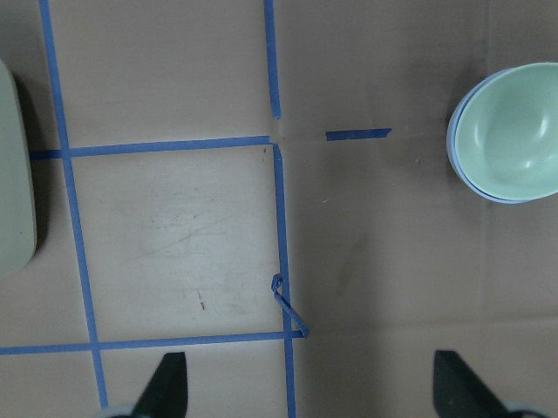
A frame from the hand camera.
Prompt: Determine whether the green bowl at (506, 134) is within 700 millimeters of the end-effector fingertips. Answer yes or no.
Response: yes

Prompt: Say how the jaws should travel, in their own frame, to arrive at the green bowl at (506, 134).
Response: right: 235 millimeters, up: 111 millimeters, forward: 293 millimeters

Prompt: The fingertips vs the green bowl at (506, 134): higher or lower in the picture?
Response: lower

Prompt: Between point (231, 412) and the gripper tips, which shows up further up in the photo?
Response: the gripper tips

